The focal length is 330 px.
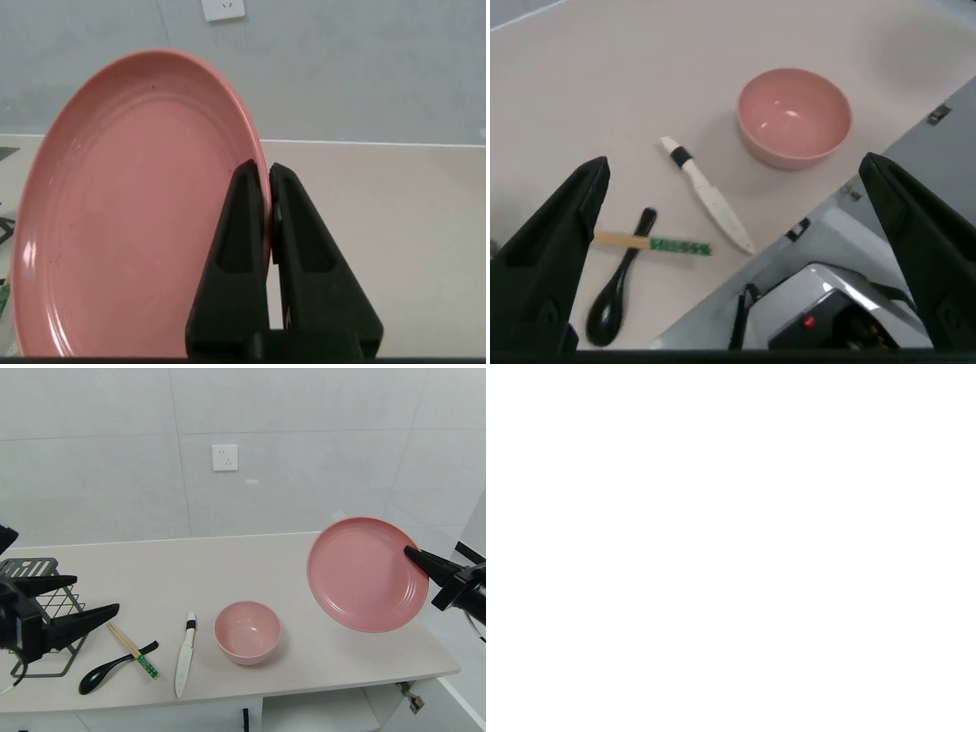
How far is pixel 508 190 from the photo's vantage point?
43.6 cm

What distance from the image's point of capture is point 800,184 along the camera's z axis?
46.7 cm

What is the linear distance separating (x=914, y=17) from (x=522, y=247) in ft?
2.538

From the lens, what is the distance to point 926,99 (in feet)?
1.825

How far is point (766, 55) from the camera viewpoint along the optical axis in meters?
0.584

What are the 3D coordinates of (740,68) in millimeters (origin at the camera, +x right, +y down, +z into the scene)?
(11, -193, 568)

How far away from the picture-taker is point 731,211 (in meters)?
0.435

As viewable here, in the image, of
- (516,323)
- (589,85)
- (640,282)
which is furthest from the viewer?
(589,85)

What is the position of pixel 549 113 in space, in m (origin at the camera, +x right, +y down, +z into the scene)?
(-0.288, -0.107, 0.501)

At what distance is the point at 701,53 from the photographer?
0.581 meters

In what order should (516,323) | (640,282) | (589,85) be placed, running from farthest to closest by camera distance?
1. (589,85)
2. (640,282)
3. (516,323)

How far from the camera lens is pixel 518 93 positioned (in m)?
0.518

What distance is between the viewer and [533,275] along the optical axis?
0.072 meters

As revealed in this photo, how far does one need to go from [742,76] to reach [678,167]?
0.204m

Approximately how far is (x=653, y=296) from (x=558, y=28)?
0.520 m

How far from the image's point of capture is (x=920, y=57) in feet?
1.977

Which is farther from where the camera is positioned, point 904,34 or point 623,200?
point 904,34

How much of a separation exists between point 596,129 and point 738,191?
0.235 meters

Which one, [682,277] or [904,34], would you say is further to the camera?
[904,34]

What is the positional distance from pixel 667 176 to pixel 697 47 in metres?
0.263

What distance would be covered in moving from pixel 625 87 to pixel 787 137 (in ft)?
0.896

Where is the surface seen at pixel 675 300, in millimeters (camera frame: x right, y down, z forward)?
(-68, 140, 383)

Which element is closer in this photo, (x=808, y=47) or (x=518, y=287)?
(x=518, y=287)
